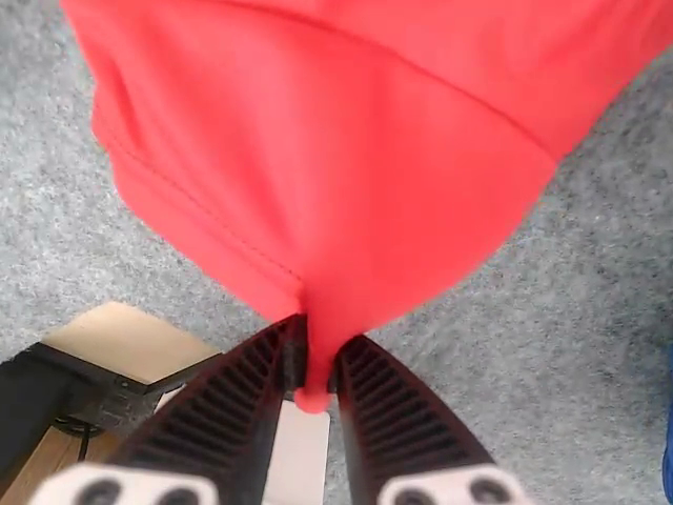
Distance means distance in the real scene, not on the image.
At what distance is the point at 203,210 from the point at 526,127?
0.11m

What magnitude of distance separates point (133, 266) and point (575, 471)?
251 millimetres

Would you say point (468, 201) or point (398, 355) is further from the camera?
point (398, 355)

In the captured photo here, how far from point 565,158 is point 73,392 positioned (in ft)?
0.82

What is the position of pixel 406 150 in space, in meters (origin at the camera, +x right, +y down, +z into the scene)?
(0.019, -0.032, 0.147)

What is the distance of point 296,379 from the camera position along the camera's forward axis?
4.79 inches

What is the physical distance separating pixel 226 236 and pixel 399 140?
6.9 cm

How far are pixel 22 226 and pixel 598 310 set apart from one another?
9.48 inches

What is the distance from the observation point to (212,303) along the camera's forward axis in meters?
0.20

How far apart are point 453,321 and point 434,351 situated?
0.02 m

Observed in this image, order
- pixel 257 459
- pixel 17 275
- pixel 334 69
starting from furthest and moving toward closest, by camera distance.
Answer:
pixel 17 275, pixel 334 69, pixel 257 459

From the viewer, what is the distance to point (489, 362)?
8.62 inches

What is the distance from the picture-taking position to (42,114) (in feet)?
0.56

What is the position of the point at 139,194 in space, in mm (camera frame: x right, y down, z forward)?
(-76, -22, 174)

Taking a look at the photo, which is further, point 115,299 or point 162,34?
point 115,299

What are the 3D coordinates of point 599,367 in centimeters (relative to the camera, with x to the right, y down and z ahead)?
(11.6, 5.2, 21.8)

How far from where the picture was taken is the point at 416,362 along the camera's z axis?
0.22 metres

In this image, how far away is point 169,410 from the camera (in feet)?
0.30

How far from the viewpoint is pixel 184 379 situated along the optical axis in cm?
23.3

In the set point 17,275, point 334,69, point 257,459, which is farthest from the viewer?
point 17,275

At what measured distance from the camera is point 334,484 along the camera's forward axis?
0.28 metres

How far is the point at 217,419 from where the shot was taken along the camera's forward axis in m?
0.09

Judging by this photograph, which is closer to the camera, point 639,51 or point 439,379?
point 639,51
